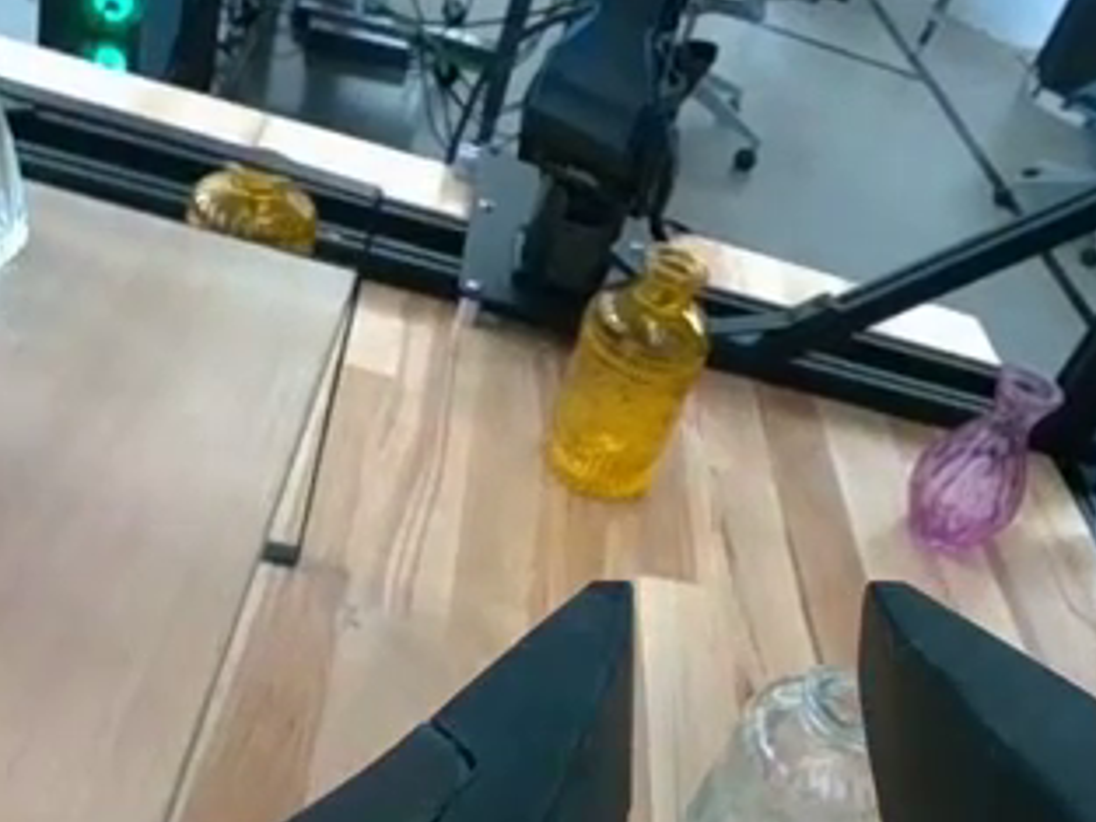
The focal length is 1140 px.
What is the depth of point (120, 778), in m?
0.230
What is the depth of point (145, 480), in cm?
29.5
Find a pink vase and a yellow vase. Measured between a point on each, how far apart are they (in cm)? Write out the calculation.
Pink vase: pixel (968, 480), depth ≈ 64.3 cm
Yellow vase: pixel (639, 355), depth ≈ 55.4 cm
Difference in the image plane ≈ 19.6 cm
Depth difference = 64.3 − 55.4 = 8.9 cm
Straight-line distance = √(difference in the image plane² + depth difference²) = √(19.6² + 8.9²) = 21.5 cm
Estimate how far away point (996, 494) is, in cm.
64.3
